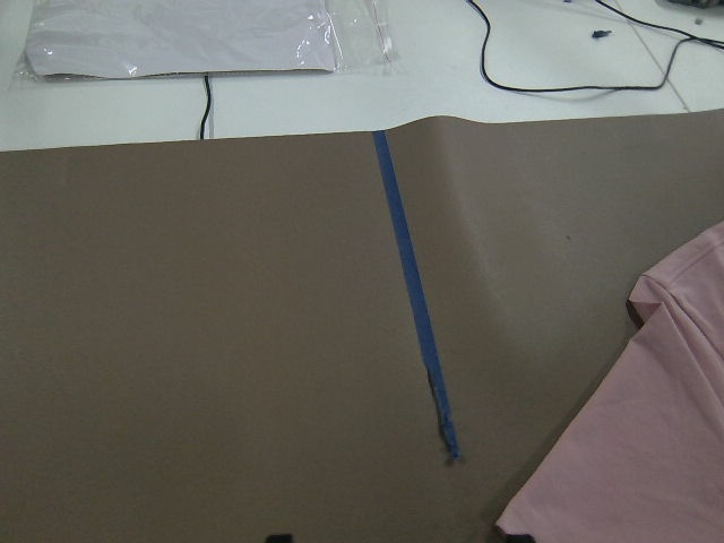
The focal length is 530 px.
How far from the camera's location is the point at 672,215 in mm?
400

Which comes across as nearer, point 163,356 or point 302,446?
point 302,446

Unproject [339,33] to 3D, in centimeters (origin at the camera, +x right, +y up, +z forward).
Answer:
(-2.8, 29.4, 64.1)

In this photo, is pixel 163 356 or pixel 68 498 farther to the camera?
pixel 163 356

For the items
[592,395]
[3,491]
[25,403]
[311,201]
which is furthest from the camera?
[311,201]

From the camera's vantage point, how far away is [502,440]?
0.302 meters

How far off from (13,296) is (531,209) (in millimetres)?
353

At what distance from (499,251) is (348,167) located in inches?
5.03

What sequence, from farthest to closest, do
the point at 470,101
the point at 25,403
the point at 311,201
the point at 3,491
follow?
the point at 470,101
the point at 311,201
the point at 25,403
the point at 3,491

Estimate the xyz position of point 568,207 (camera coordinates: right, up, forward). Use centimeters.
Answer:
(15.5, 5.0, 39.6)

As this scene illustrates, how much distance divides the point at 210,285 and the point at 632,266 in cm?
29.1

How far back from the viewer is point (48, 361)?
304 mm

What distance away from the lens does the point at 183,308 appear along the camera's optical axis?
0.329 metres

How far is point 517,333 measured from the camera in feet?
1.107

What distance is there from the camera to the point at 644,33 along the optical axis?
0.699 meters

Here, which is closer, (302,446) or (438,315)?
(302,446)

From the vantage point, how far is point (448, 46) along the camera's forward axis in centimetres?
64.9

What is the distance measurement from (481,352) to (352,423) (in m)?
0.093

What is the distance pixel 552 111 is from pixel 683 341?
0.353 meters

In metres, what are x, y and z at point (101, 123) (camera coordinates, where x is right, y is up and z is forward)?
(-0.267, 0.154, 0.538)

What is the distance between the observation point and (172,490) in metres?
0.274

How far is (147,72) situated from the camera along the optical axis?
57.7 cm

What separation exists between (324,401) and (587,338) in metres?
0.174
